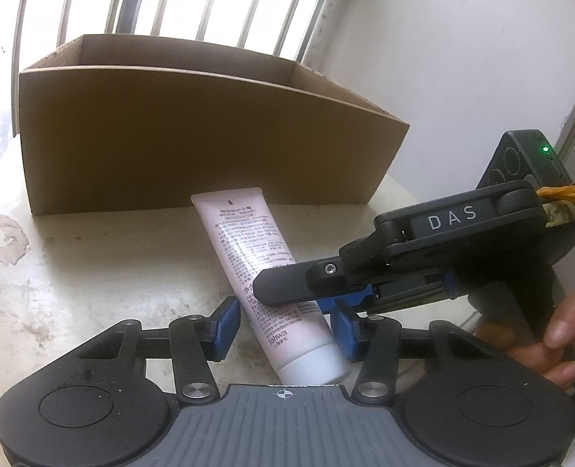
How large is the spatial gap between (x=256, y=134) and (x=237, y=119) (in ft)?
0.07

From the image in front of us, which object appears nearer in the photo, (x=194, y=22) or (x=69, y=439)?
(x=69, y=439)

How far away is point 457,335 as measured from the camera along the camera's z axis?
8.1 cm

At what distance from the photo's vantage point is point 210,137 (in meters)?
0.20

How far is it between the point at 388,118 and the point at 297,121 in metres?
0.10

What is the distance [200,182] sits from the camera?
218 mm

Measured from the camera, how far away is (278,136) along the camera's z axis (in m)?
0.22

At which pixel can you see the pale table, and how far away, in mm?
(86, 271), 155 mm

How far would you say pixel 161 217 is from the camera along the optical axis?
0.22 meters

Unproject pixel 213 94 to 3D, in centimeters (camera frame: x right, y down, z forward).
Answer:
(-4.8, -9.0, 17.4)

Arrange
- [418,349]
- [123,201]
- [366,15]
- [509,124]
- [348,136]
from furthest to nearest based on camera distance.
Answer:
1. [366,15]
2. [509,124]
3. [348,136]
4. [123,201]
5. [418,349]

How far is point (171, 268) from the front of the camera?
18.4 centimetres

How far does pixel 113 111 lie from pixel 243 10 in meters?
0.66

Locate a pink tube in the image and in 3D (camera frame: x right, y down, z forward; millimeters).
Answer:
[253, 251], at (-18, 9, 158)

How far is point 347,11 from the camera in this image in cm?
75.9

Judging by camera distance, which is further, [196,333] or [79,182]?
[79,182]

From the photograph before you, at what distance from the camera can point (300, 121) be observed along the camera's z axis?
0.725 ft

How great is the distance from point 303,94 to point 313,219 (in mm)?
123

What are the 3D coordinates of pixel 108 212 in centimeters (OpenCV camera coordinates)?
(-13.7, -1.7, 19.9)

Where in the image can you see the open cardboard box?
(205, 140)

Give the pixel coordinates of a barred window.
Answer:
(205, 9)
